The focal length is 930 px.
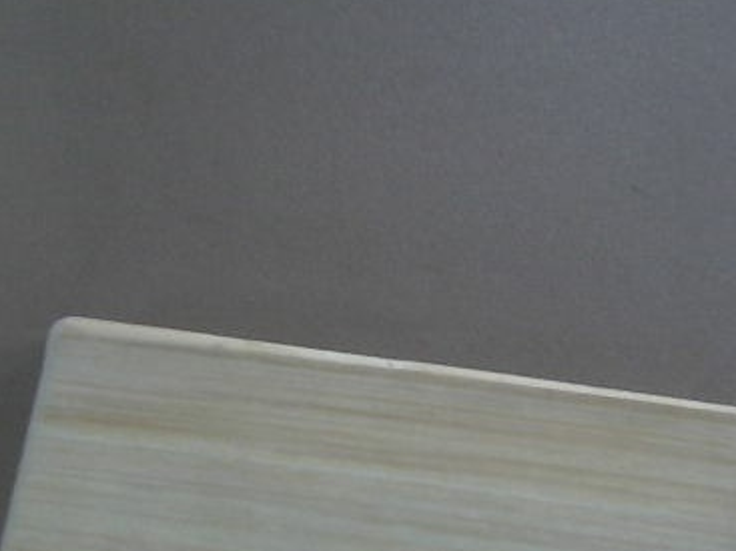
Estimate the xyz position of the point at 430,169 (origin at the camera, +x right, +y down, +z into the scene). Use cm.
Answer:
(1.3, -2.3, 20.0)

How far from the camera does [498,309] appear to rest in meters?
0.191

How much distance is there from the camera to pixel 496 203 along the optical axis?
197mm

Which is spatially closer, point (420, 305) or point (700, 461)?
point (700, 461)

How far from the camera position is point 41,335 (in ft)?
0.640

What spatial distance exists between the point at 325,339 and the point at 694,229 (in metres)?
0.081

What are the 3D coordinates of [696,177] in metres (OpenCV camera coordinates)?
(0.071, -0.021, 0.196)

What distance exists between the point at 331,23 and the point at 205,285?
0.212ft

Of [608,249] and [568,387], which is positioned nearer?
[568,387]

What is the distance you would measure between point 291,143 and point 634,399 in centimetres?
9.0

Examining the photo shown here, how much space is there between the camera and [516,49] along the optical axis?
8.07 inches

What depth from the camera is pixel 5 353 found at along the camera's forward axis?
0.195 m

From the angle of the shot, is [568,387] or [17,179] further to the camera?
[17,179]

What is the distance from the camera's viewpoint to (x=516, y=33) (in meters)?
0.206

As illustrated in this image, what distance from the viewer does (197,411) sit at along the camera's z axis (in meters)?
0.169

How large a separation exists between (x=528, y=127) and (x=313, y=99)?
1.85 inches

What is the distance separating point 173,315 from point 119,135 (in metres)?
0.042

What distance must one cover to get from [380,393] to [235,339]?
2.9cm

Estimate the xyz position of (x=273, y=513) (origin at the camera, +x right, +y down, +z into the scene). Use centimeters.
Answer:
(-1.7, 4.2, 16.4)

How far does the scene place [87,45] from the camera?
0.691 feet

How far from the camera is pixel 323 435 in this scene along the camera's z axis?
6.57 inches
